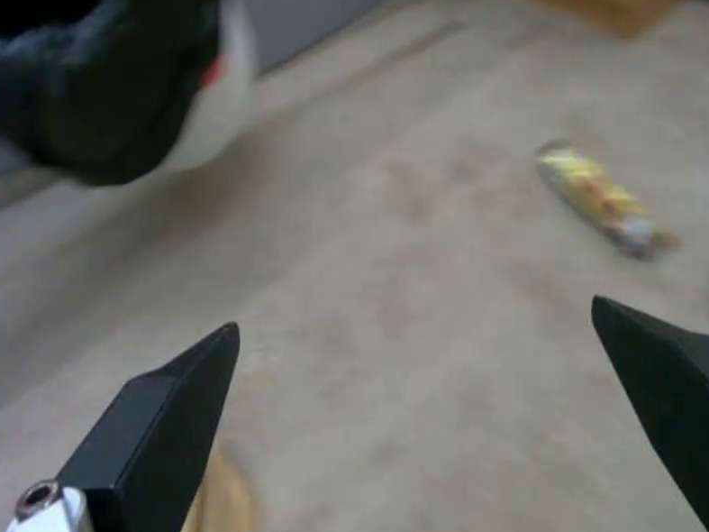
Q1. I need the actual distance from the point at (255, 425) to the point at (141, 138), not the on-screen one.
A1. Around 247 millimeters.

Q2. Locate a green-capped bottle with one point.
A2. No green-capped bottle visible.

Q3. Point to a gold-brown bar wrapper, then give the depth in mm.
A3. (603, 197), 629 millimeters

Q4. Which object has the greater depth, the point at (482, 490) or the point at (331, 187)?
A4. The point at (331, 187).

